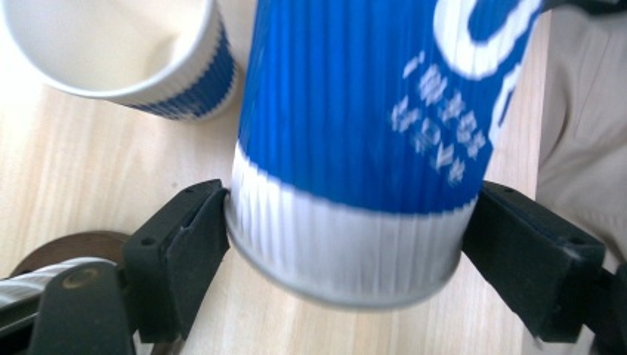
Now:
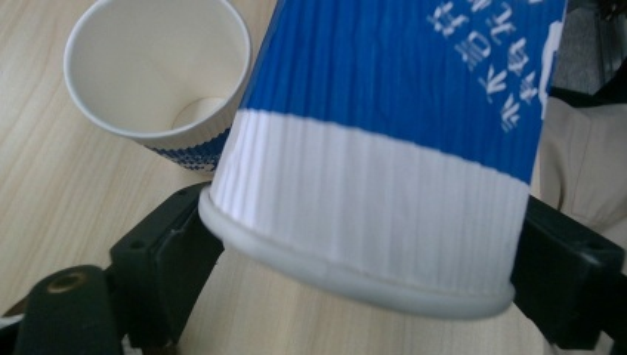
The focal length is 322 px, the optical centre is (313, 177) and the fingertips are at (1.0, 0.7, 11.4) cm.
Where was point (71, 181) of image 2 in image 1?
[51, 137]
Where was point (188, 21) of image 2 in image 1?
out of view
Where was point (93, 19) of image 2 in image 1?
out of view
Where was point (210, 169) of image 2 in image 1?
[194, 119]
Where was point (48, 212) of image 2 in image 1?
[34, 170]
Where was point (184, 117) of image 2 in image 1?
[157, 61]
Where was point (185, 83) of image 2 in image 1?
[150, 22]
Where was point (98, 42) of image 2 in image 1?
out of view
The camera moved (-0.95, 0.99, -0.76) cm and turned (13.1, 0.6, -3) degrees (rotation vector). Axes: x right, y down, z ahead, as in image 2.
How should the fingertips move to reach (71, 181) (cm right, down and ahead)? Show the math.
In image 1: (51, 137)
Lens distortion: small
With the camera's turn undone = (51, 137) rotated by (-13.1, -0.6, 3) degrees = (48, 197)
Shift in x = 48 - 71 = -23 px
Pixels from centre = 48 - 313 = -265 px
Depth = (focal length × move right - pixels from centre × move ahead) / shift = (322 × (-0.95) - (-265) × (-0.76)) / (-23) = (-305.9 - 201.4) / (-23) = -507.3 / (-23) = 22.1 cm
Right of the camera ≈ -16.8 cm
Down from the camera ≈ 0.2 cm
Offset = (right, down, depth) - fingertips = (-16.8, 0.2, 22.1) - (1.0, 0.7, 11.4) = (-17.8, -0.5, 10.7) cm
Is that point where the fingertips would close? no
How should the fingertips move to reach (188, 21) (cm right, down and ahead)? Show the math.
In image 1: out of view, so can't triangulate
Estimated depth ≈ 16.7 cm
Right of the camera ≈ -6.6 cm
Down from the camera ≈ -8.2 cm
Offset = (right, down, depth) - fingertips = (-6.6, -8.2, 16.7) - (1.0, 0.7, 11.4) = (-7.6, -8.9, 5.3) cm
Is that point where the fingertips would close? no
